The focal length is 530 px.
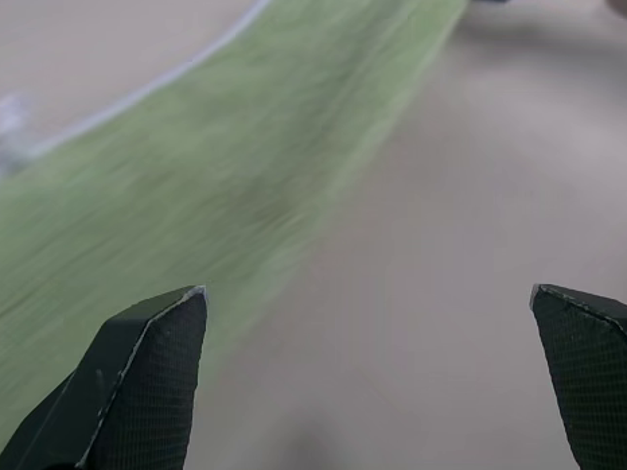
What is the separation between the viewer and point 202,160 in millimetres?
204

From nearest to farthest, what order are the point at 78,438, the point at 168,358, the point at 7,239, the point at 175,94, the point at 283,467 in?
the point at 78,438, the point at 168,358, the point at 283,467, the point at 7,239, the point at 175,94

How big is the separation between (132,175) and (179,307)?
12.3cm

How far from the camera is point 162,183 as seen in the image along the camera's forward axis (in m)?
0.193

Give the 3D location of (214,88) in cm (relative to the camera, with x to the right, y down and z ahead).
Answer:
(-4.4, -6.5, 24.0)

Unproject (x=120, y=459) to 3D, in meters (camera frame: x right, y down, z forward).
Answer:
(-0.023, 0.026, 0.061)

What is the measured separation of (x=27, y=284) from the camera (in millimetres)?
158

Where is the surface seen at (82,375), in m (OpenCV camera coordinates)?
(-0.029, 0.017, 0.065)

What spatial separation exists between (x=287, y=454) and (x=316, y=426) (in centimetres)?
1.1

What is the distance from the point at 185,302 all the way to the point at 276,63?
0.615 feet

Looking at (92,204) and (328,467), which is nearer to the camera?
(328,467)

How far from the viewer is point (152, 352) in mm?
74

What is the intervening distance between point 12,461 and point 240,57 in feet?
0.757

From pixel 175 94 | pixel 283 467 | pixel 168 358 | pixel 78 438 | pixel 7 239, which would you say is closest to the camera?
pixel 78 438

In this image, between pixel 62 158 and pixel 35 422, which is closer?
pixel 35 422

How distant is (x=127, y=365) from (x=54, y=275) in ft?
0.362

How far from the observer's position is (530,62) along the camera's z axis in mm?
288

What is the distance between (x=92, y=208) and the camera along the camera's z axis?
0.603 ft

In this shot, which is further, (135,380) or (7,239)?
(7,239)

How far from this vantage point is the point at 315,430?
0.431 feet

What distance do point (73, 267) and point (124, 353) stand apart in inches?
4.26

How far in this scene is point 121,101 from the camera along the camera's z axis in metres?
0.232

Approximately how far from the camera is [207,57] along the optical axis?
259mm
